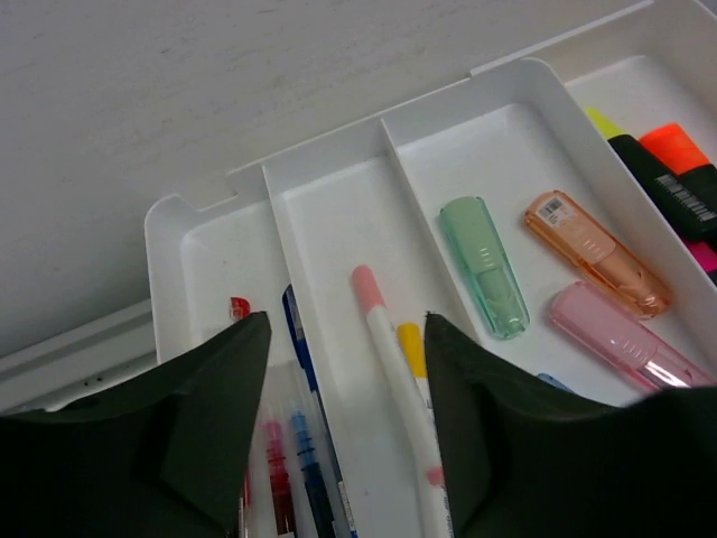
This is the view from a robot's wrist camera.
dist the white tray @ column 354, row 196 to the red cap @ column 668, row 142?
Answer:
18.4 cm.
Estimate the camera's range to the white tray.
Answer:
28.7 cm.
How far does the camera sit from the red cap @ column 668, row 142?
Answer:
24.5 cm.
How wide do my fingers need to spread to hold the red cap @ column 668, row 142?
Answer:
3.0 cm.
